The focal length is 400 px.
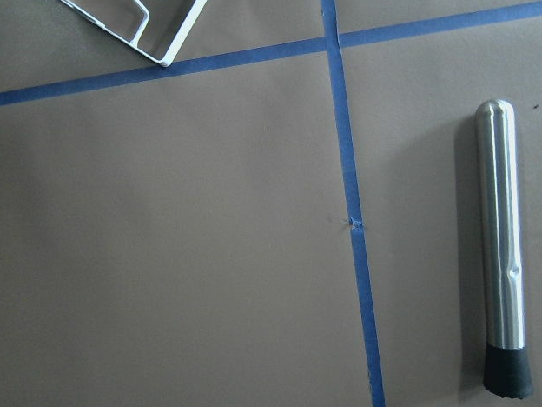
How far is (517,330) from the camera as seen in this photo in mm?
281

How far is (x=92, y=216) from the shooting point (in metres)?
0.314

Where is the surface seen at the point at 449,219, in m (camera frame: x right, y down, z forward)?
(0.131, 0.012, 0.298)

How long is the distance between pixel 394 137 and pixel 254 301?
16.2 cm

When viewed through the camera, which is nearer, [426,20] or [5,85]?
[426,20]

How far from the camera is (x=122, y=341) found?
0.321m

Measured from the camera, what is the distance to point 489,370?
29.0 centimetres

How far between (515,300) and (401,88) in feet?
0.553

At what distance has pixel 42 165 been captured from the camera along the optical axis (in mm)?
312

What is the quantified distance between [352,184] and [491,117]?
0.103 m

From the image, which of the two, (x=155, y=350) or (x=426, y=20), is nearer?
(x=426, y=20)

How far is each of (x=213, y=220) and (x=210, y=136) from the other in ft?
0.207

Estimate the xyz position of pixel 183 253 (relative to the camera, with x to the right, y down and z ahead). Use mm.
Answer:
(-68, 39, 312)

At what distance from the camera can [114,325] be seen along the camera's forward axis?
1.052ft

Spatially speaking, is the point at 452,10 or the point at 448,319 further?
the point at 448,319

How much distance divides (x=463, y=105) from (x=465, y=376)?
0.669 ft

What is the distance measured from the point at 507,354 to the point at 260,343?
178mm

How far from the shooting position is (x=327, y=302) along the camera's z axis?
309 mm

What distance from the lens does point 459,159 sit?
0.293m

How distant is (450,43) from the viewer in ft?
0.939

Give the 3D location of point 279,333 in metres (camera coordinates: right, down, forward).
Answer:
(0.006, 0.101, 0.314)
